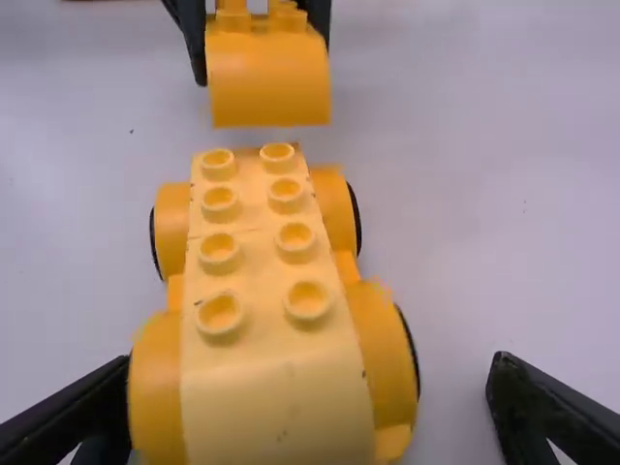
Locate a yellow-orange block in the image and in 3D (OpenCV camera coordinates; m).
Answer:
(269,82), at (-0.011, -0.040, 0.098)

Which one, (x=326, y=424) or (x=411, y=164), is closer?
(x=326, y=424)

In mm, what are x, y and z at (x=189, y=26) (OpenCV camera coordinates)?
(-36, -61, 110)

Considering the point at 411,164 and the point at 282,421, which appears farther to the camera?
the point at 411,164

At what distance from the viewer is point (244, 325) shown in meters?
0.069

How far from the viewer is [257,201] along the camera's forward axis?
94mm

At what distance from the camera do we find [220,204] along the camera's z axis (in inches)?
3.58

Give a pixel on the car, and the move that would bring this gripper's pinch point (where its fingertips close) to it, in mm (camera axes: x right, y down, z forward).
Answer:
(256, 253), offset (-13, -31, -12)

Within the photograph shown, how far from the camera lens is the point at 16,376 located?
105 millimetres

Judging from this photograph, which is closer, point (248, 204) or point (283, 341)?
point (283, 341)

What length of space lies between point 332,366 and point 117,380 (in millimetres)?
51

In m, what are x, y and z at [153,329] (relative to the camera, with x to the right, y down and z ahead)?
(-0.031, 0.019, 0.076)

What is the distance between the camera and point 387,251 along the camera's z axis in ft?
0.447

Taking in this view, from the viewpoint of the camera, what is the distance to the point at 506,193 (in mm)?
158

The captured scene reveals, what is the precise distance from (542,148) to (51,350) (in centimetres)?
21.4

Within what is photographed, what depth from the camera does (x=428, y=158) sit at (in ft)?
0.577

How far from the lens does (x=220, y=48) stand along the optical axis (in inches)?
3.90

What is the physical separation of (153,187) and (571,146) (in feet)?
0.643

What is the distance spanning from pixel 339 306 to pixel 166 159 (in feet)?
0.446
